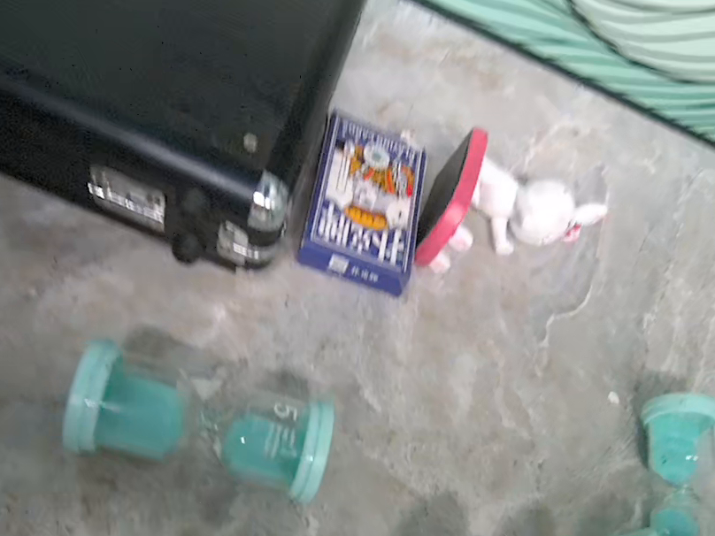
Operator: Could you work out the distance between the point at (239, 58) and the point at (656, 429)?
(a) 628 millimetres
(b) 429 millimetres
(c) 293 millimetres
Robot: (c)
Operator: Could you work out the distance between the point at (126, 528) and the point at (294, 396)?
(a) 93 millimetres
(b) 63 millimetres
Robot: (a)
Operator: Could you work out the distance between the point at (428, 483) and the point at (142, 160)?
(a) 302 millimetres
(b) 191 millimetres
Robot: (b)
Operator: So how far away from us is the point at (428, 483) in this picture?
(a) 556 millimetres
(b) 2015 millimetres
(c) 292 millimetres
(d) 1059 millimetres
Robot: (c)
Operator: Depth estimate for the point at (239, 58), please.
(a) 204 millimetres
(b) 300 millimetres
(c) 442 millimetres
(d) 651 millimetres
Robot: (b)
